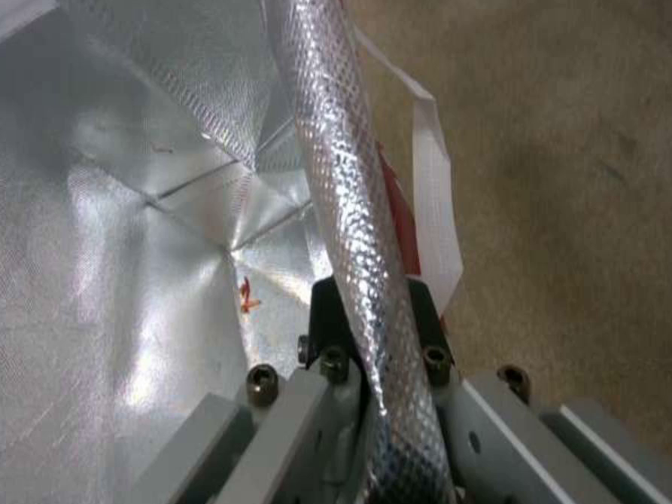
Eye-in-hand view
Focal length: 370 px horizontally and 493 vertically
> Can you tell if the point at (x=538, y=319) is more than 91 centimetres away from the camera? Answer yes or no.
No.
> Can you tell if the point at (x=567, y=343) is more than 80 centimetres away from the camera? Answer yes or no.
No.
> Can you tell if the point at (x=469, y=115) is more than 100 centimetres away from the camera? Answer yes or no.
No.
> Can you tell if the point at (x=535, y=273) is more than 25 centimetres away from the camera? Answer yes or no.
Yes.
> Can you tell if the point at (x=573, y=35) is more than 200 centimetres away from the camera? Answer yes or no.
No.
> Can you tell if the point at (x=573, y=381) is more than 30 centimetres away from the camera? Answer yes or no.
Yes.
